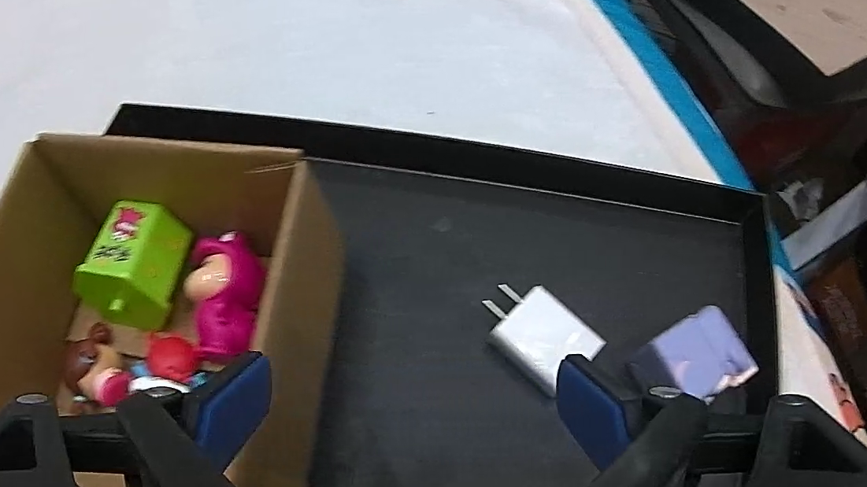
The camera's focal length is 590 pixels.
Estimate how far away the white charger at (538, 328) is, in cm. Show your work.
Actual span ≈ 3.8 cm
Edge pixels: (509, 359), (562, 304)
Apparent span = √((562 − 509)² + (359 − 304)²) = 76 px
Depth = focal length × actual span / apparent span = 590 × 3.8 / 76 = 29.5 cm
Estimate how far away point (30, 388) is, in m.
0.247
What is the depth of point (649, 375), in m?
0.264
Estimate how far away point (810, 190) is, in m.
0.678
